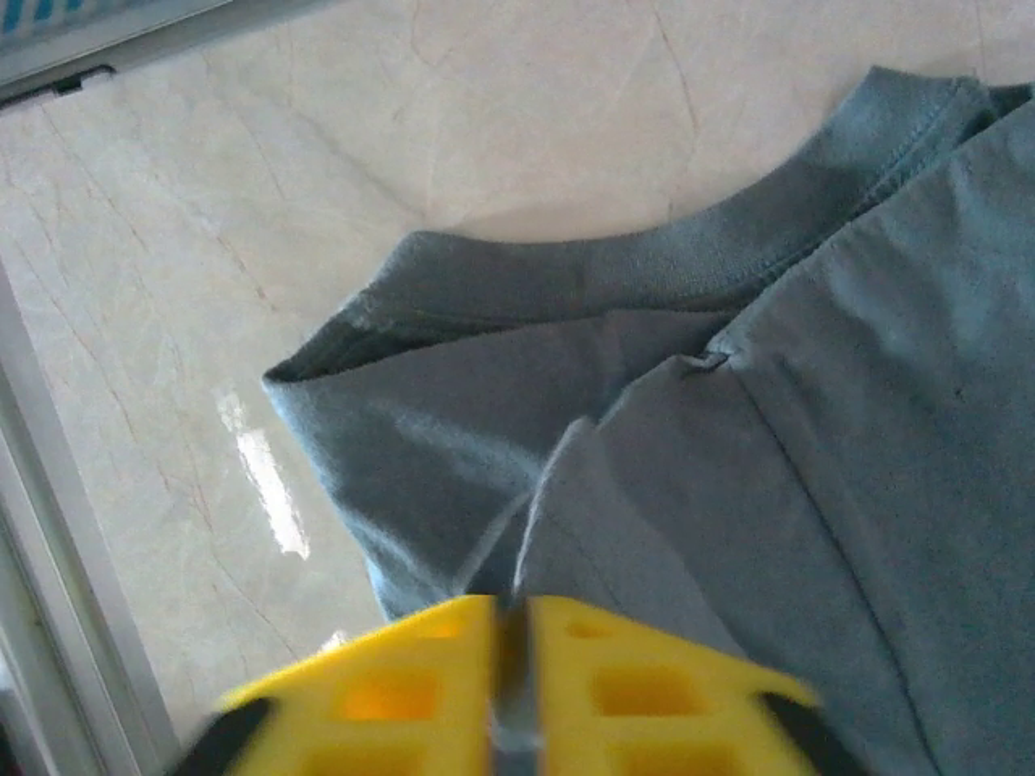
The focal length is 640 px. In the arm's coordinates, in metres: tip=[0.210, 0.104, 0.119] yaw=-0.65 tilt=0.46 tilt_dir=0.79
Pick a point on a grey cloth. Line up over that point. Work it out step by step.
Grey cloth: pixel (738, 427)
Going straight down, the gripper lands at: (491, 510)
Gap right in the image ~ 0.077 m
Gap up in the image ~ 0.023 m
Image right, in the arm's axes = (cos(yaw), sin(yaw)) = (cos(-0.65), sin(-0.65)) = (0.796, -0.605)
Image up, in the arm's axes = (-sin(yaw), cos(yaw)) = (0.605, 0.796)
Move = gap right * image right + gap up * image up = 0.077 * (0.796, -0.605) + 0.023 * (0.605, 0.796) = (0.075, -0.028) m
New position = tip + move = (0.210, 0.104) + (0.075, -0.028) = (0.285, 0.076) m
Length of the move = sqrt(0.075**2 + (-0.028)**2) = 0.080 m
Lined up to begin with (within 0.02 m)? 0.080 >= 0.02, so no
